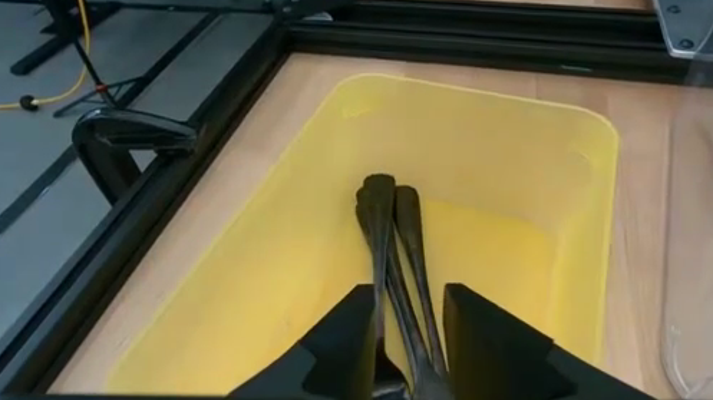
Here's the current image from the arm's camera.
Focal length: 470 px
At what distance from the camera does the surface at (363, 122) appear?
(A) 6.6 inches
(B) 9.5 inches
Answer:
(B) 9.5 inches
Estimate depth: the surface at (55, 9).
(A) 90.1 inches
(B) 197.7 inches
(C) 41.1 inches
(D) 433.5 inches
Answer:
(A) 90.1 inches
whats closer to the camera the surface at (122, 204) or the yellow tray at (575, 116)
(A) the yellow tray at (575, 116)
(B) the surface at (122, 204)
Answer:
(A) the yellow tray at (575, 116)
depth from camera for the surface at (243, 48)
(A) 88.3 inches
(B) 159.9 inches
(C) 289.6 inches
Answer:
(A) 88.3 inches
